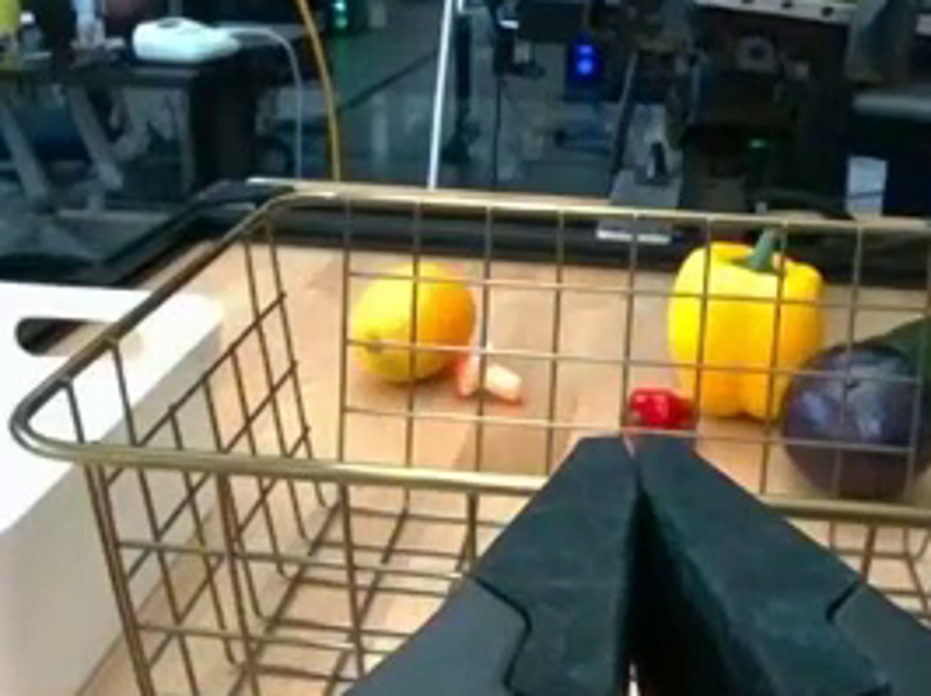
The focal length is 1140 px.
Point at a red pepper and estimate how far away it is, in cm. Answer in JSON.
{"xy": [656, 403], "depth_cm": 51.6}
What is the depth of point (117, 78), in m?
2.147
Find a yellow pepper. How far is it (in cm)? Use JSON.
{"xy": [743, 295], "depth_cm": 51.4}
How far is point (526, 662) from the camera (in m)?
0.062
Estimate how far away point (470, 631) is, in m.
0.066
